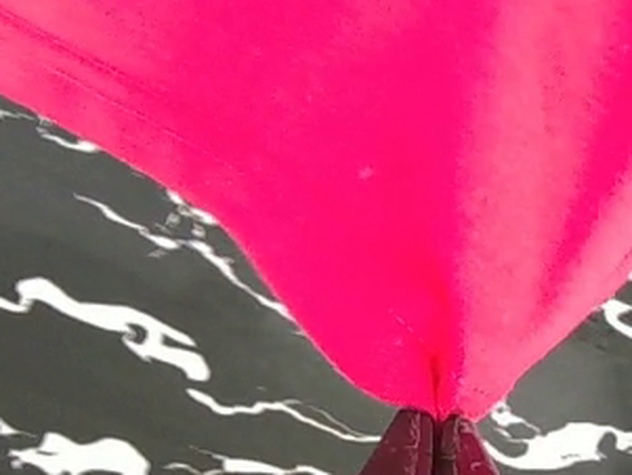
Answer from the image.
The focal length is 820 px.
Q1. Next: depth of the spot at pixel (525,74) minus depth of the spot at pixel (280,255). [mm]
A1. -31

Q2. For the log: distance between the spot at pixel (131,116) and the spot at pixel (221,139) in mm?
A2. 20

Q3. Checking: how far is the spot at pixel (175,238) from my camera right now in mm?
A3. 214

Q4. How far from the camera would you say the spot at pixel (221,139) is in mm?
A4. 194

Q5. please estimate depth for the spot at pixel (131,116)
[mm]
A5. 195

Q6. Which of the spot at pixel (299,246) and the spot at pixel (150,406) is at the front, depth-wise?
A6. spot at pixel (299,246)

